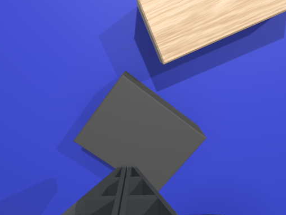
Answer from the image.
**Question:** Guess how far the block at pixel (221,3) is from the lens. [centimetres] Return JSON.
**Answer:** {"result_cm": 12.6}

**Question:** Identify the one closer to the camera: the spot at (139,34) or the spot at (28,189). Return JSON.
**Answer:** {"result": "spot at (139,34)"}

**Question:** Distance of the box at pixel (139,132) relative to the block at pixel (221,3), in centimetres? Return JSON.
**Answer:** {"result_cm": 10.4}

